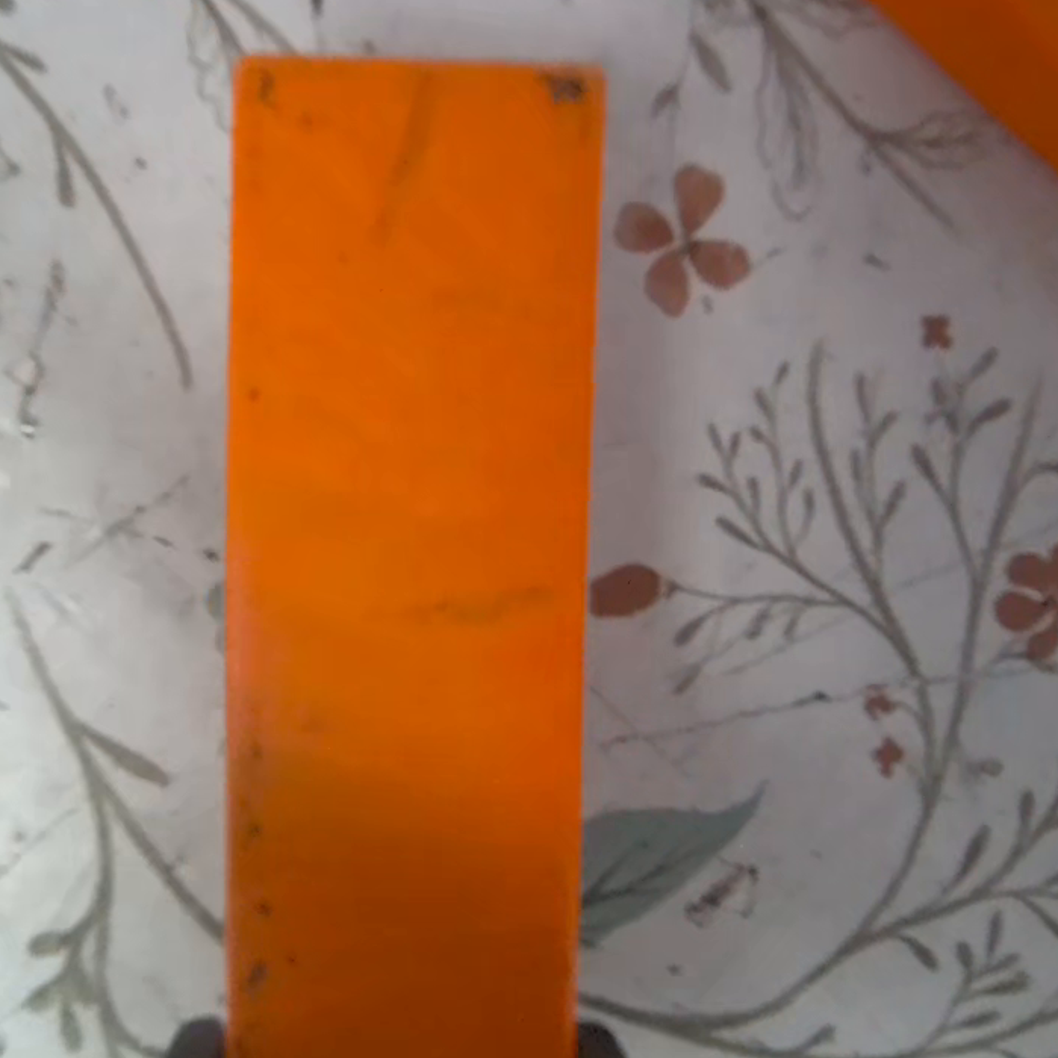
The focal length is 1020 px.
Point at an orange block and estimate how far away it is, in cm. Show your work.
Position in the image: (373, 311)
Opposite edges: (227, 636), (582, 647)
Size in pixels = √((582 − 227)² + (647 − 636)²) = 355 px
Physical size ≈ 2.9 cm
Distance from the camera = focal length × physical size / size in pixels = 1020 × 2.9 / 355 = 8.3 cm
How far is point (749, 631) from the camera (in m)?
0.115
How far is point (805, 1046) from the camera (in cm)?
12.1
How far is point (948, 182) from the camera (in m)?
0.112
